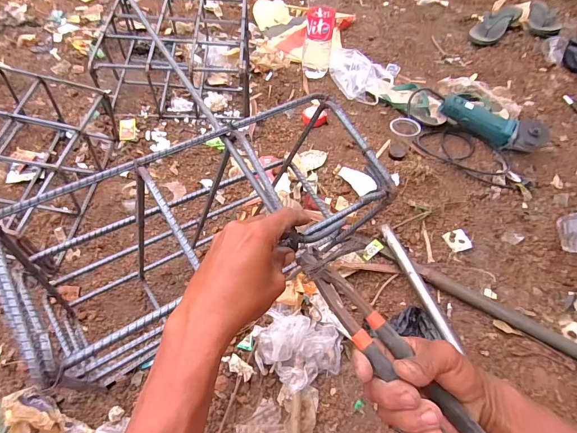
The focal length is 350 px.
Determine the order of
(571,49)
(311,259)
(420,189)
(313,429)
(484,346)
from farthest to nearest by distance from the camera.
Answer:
1. (571,49)
2. (420,189)
3. (484,346)
4. (313,429)
5. (311,259)

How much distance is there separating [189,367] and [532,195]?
954 mm

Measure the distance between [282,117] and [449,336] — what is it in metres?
0.696

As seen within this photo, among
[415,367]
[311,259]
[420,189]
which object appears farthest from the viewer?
[420,189]

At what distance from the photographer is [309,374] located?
60.7 cm

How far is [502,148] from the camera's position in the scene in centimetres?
97.2

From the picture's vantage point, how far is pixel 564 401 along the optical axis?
2.028 feet

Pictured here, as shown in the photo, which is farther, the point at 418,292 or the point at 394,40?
the point at 394,40

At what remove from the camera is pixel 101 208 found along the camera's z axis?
0.770m

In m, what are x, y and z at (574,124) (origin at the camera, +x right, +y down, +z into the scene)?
(0.817, -0.267, 1.062)

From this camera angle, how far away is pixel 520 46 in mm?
1319

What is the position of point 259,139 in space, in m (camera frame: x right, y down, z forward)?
(-0.084, -0.214, 0.960)

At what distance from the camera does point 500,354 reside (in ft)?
2.143

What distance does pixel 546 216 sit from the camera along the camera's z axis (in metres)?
0.875

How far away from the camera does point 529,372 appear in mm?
641

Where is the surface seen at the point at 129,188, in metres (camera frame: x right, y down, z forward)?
(-0.374, -0.066, 0.795)

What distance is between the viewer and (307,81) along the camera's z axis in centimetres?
111.6

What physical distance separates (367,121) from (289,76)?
31.0 cm

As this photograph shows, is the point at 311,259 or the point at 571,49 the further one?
the point at 571,49

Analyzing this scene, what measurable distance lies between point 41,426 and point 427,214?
0.817 metres

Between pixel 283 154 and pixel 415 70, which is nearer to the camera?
pixel 283 154

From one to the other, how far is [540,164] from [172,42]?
1.164 m

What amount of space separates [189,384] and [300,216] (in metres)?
0.170
